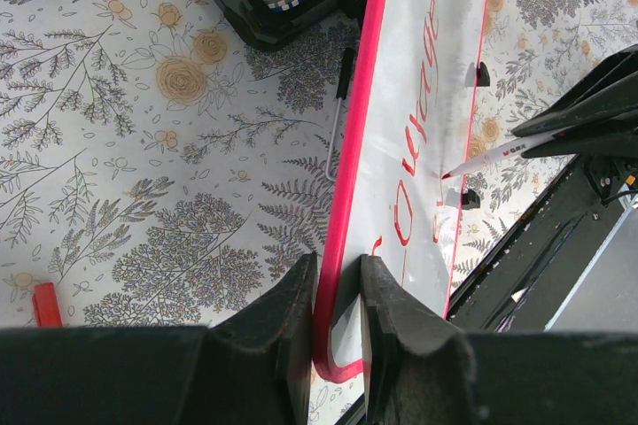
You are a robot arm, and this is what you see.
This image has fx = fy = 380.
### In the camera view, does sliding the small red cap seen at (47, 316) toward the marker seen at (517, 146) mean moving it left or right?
right

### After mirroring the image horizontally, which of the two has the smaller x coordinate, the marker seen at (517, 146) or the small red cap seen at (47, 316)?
the marker

